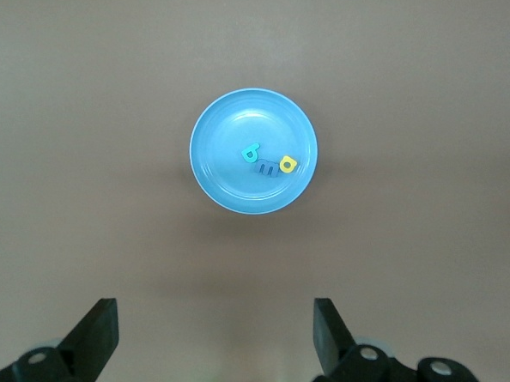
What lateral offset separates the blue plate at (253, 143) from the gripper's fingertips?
right by 1.4 in
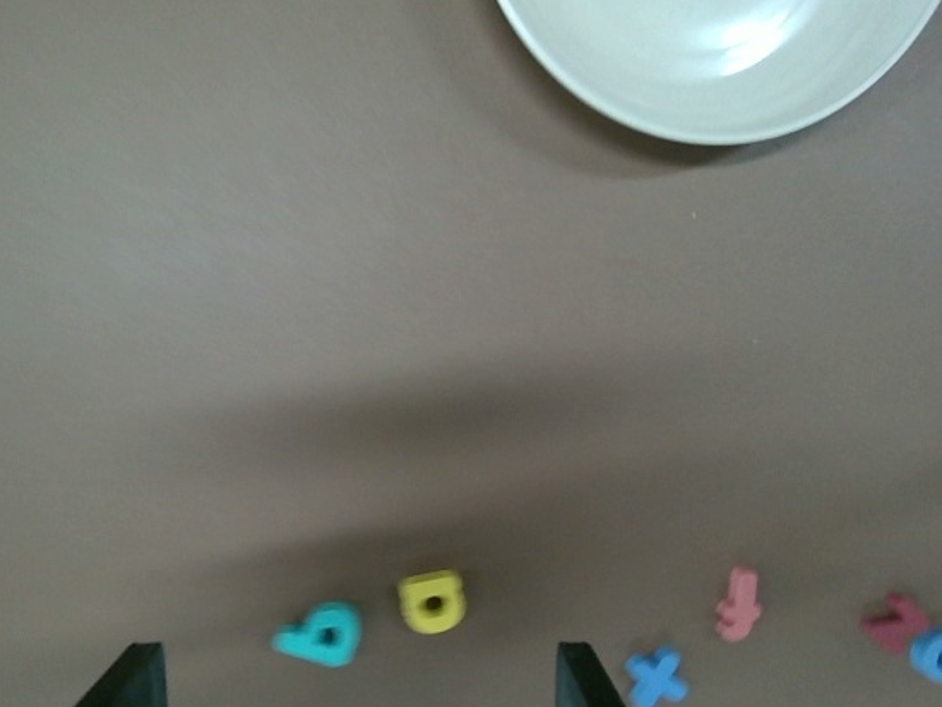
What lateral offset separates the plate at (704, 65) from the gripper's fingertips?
right by 5.2 in
